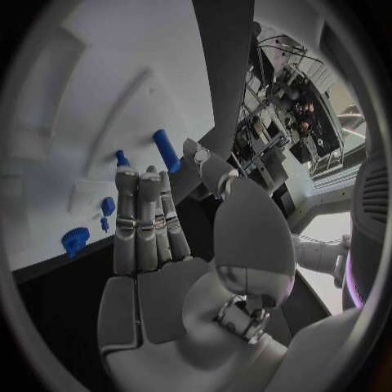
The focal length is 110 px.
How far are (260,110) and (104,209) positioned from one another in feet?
4.596

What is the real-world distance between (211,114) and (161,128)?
0.093 metres

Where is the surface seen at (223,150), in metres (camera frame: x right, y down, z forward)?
(0.114, -0.135, 0.392)

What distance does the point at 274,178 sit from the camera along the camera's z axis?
1040mm

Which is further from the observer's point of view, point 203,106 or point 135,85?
point 203,106

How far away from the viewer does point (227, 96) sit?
14.5 cm

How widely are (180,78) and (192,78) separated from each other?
0.014m

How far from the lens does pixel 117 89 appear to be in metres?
0.054

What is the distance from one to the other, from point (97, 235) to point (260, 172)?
1.318 m

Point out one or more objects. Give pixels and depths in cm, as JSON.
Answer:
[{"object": "blue cylinder", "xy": [166, 150], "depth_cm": 11.3}, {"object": "small blue peg", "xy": [120, 158], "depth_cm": 9.4}]

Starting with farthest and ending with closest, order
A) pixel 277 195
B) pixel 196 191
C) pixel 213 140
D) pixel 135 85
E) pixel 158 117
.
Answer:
pixel 277 195
pixel 196 191
pixel 213 140
pixel 158 117
pixel 135 85

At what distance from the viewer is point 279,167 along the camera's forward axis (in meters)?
1.046

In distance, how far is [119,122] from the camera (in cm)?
7.5

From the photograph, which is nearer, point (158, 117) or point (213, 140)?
point (158, 117)

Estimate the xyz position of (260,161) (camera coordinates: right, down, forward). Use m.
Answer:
(0.718, -0.285, 1.025)

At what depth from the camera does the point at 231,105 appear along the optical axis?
172 millimetres

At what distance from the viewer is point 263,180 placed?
1067 millimetres

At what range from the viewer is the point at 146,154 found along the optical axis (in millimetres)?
137
